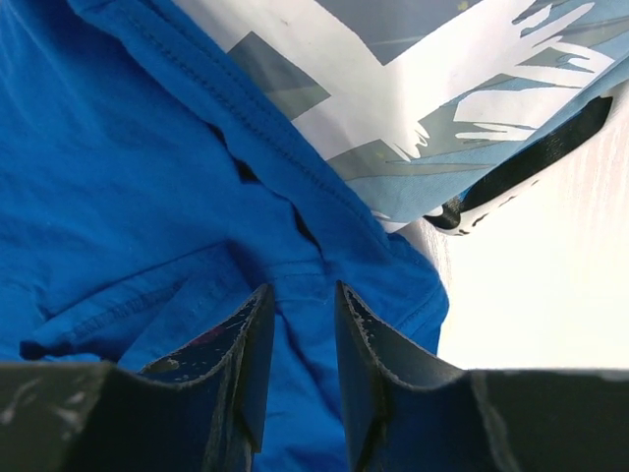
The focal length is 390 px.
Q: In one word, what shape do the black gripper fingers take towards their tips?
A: Tapered
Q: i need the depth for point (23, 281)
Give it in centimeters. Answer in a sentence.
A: Seen from the camera, point (23, 281) lies at a depth of 20.9 centimeters.
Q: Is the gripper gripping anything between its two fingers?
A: No, its fingers are apart and nothing appears to be gripped between them.
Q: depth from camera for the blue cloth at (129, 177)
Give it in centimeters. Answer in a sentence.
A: The range from the camera to the blue cloth at (129, 177) is 16.8 centimeters.
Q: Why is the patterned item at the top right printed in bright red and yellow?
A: It isn't red and yellow; its print is white, grey and muted blue.
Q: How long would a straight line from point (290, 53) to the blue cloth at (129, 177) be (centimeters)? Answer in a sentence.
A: The direct distance between point (290, 53) and the blue cloth at (129, 177) works out to 9.7 centimeters.
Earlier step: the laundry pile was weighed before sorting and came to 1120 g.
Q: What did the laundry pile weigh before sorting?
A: The laundry pile weighed 1120 g.
